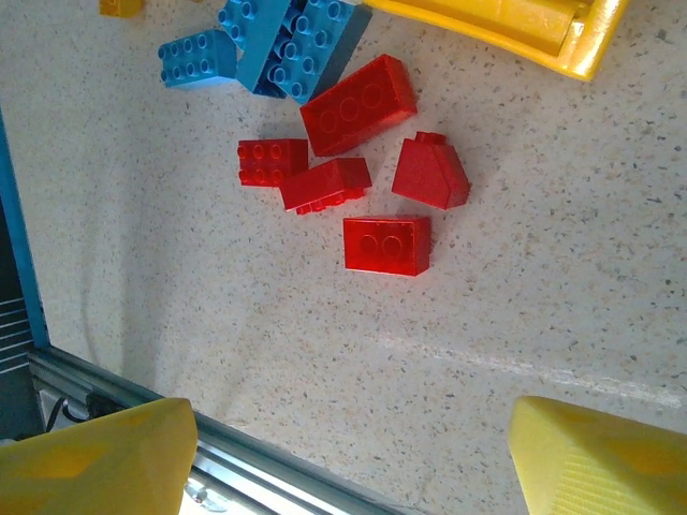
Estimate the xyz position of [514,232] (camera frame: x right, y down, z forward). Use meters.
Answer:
(0.090, -0.016, 0.222)

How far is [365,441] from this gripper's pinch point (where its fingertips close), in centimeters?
24.0

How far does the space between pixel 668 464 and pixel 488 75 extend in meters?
0.195

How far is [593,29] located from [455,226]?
0.112m

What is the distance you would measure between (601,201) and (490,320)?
0.277 feet

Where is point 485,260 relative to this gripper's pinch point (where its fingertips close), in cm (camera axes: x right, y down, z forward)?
(7.7, -3.6, 14.1)

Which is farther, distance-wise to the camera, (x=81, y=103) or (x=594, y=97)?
(x=81, y=103)

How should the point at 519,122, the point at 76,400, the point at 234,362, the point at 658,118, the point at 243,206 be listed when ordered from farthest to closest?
1. the point at 76,400
2. the point at 234,362
3. the point at 243,206
4. the point at 519,122
5. the point at 658,118

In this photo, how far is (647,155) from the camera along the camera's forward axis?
18.4 centimetres

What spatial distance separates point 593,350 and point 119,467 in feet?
0.718

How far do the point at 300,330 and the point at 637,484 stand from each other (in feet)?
0.920

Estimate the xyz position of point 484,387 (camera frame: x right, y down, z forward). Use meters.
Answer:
(0.083, 0.075, 0.249)

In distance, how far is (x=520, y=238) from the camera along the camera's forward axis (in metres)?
0.221

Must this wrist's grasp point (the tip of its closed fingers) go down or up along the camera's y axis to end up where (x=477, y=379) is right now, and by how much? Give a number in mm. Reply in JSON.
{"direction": "down", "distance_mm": 36}

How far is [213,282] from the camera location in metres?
0.375

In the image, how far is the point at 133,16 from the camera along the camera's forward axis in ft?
1.189

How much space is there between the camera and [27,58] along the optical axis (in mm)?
487

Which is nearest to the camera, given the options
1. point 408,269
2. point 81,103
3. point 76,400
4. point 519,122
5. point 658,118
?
point 658,118

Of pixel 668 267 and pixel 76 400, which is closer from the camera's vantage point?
pixel 668 267

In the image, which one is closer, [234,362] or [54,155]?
[234,362]

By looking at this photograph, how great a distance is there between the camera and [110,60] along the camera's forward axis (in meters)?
0.395

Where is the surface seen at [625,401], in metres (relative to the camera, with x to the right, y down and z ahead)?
(0.140, 0.070, 0.208)

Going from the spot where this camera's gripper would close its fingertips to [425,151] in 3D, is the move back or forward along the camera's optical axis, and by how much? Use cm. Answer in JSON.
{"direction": "forward", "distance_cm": 11.5}

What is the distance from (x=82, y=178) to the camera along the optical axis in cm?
47.3

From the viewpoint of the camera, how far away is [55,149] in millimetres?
495

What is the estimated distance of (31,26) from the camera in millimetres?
465

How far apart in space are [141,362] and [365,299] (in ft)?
1.078
